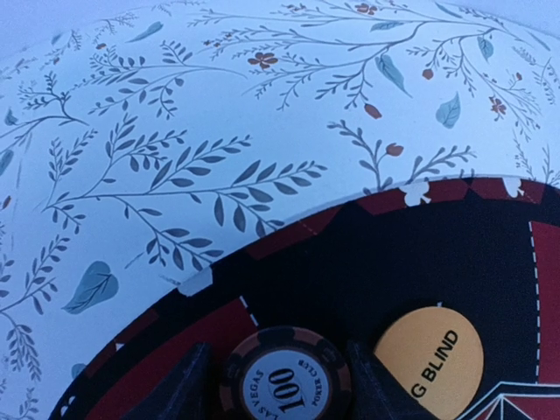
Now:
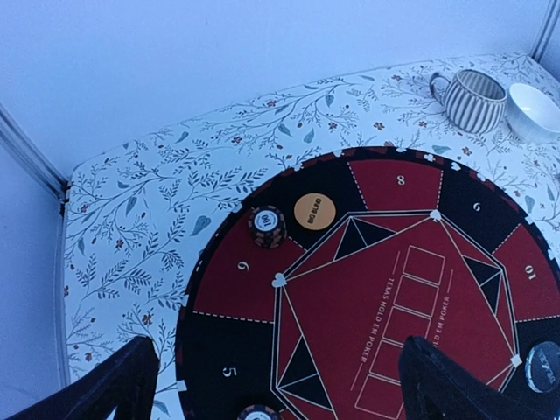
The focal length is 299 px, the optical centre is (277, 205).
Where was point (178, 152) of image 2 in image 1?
[121, 63]
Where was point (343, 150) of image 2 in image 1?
[522, 183]
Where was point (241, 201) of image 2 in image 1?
[213, 260]
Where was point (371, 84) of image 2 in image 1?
[548, 55]
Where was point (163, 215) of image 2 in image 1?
[32, 220]
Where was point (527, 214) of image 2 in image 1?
out of view
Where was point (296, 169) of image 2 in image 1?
[410, 198]
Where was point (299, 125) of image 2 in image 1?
[427, 74]
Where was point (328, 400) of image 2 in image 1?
out of view
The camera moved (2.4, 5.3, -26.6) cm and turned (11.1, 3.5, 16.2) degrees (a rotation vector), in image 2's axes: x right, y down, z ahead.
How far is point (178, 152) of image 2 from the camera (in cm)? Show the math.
Match in image 1: (121, 63)
Lens distortion: too large to triangulate
Depth by eye ≈ 42.8 cm
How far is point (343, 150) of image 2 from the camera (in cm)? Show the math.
Match in image 1: (522, 183)
Lens distortion: too large to triangulate
Depth by eye ≈ 39.4 cm
